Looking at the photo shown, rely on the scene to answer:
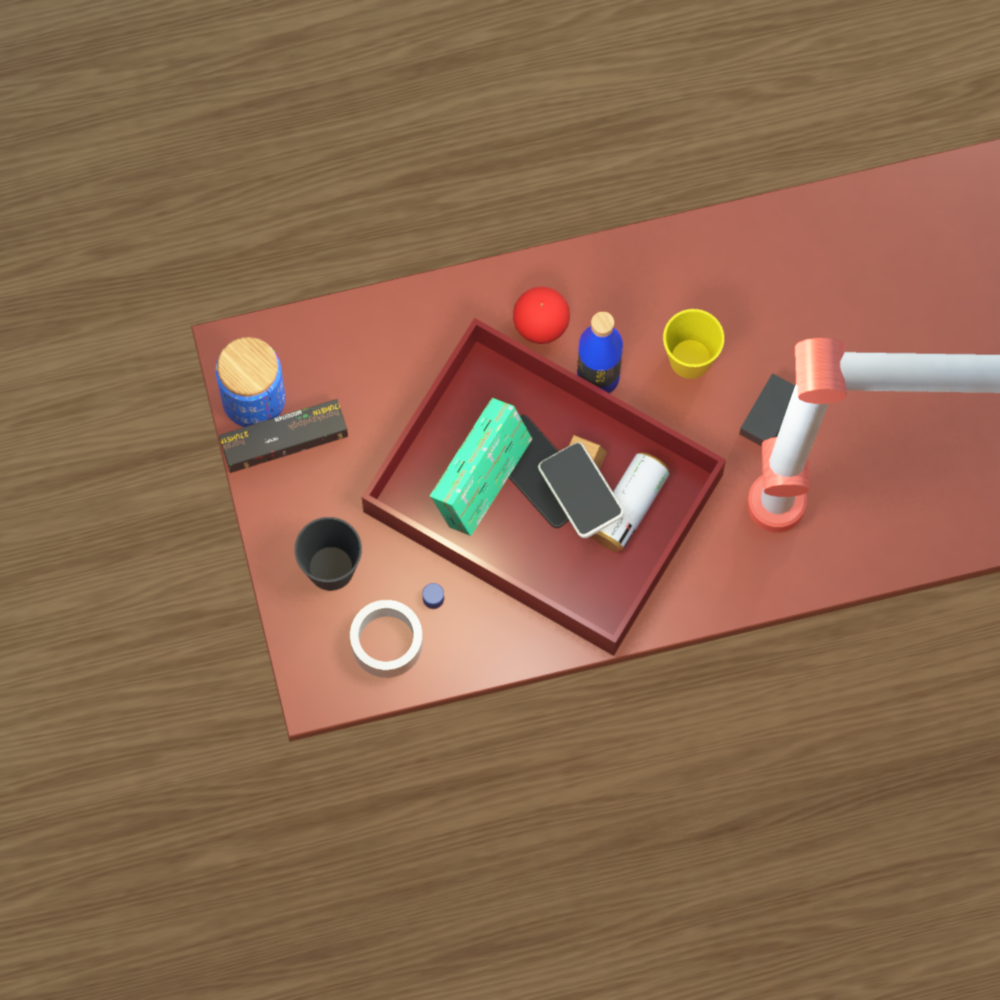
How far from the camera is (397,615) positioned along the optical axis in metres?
5.442

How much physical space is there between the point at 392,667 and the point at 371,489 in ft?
0.807

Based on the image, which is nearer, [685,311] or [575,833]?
[685,311]

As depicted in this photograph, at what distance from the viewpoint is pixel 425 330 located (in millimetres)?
5575

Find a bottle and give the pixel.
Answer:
(600, 353)

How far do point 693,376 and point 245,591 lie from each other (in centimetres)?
115.1

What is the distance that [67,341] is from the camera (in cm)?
653.1

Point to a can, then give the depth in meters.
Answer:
(633, 499), 5.448 meters

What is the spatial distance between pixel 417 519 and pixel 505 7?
148.1cm

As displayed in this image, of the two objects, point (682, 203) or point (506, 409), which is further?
point (682, 203)

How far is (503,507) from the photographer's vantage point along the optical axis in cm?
549.9

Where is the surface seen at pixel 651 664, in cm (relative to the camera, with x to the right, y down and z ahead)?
(24.2, 26.3, 638.0)

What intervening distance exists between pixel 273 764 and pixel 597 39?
4.419 feet

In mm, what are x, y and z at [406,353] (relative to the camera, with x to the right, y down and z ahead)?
(-130, -204, 5565)

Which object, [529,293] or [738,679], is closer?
[529,293]

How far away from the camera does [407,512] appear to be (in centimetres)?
549.7

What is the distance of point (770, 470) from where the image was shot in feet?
17.404

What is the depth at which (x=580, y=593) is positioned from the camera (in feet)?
17.931

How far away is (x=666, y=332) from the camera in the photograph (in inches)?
215.79
